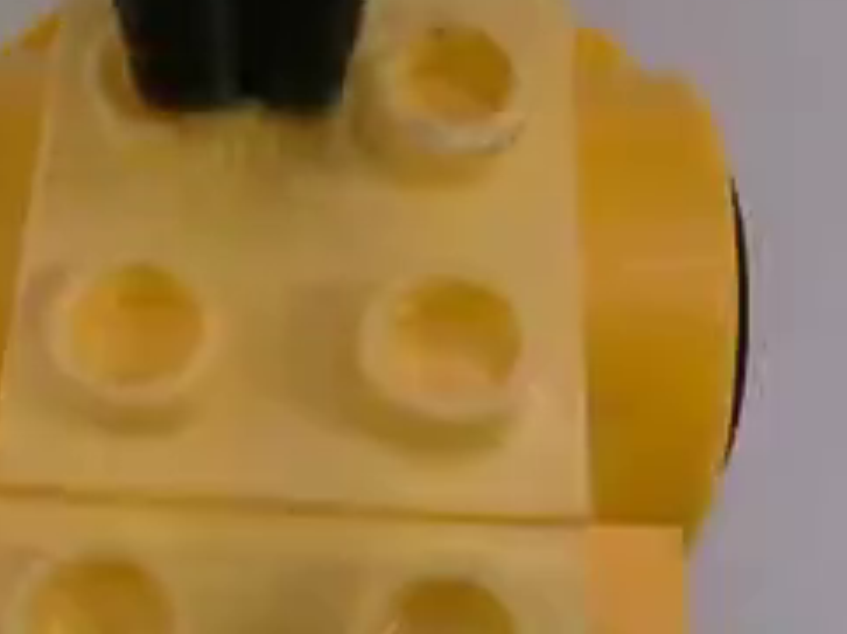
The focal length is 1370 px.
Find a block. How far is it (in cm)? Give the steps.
Location: (323, 313)
Opposite edges: (26, 234), (575, 234)
Apparent span = 575 − 26 = 549 px
Real span ≈ 3.1 cm
Distance from the camera = focal length × real span / apparent span = 1370 × 3.1 / 549 = 7.7 cm
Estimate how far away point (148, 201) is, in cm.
7.8
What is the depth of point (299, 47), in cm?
7.5
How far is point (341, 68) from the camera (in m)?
0.08
